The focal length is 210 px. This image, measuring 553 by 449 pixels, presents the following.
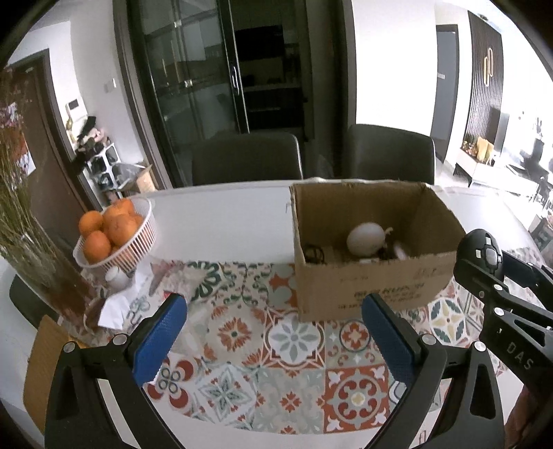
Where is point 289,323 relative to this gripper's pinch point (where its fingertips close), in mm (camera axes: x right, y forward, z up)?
(23, 174, -101)

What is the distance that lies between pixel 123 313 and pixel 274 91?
6.327 feet

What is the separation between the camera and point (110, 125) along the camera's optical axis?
117.1 cm

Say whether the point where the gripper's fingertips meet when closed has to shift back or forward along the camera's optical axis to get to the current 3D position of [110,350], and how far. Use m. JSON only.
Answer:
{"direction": "back", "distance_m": 0.076}

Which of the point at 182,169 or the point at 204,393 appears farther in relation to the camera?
the point at 182,169

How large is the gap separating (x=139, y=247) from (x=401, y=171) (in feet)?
2.836

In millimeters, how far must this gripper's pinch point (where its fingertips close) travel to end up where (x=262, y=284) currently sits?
238

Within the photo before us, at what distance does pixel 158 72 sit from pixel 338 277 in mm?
1715

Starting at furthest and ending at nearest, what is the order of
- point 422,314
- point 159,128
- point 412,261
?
point 159,128, point 422,314, point 412,261

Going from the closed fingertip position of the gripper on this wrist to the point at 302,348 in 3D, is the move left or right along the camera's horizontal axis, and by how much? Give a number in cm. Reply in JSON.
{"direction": "right", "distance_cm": 4.2}

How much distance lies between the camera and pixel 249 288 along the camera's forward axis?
1.173ft

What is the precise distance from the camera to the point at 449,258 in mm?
187

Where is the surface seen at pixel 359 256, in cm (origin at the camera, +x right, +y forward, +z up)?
(15.1, 35.4, -3.8)

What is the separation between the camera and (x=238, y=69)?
1041 mm

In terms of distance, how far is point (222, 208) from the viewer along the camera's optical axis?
0.534m

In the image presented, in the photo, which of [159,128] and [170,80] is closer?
[170,80]

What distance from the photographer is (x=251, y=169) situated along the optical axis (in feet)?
2.072

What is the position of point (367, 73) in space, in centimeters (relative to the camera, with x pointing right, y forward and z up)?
(55.5, 90.4, 96.1)

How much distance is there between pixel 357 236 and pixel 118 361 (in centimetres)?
34.4

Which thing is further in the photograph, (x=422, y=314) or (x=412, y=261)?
(x=422, y=314)

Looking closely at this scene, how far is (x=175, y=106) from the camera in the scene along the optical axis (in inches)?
48.74

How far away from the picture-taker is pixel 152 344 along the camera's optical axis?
0.071m

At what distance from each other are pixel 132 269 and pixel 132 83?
58.15 inches

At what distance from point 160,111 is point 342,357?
176.6 cm

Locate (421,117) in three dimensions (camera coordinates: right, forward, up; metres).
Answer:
(1.006, 1.030, 0.801)

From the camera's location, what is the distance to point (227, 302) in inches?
13.45

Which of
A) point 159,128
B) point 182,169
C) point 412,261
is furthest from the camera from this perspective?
point 182,169
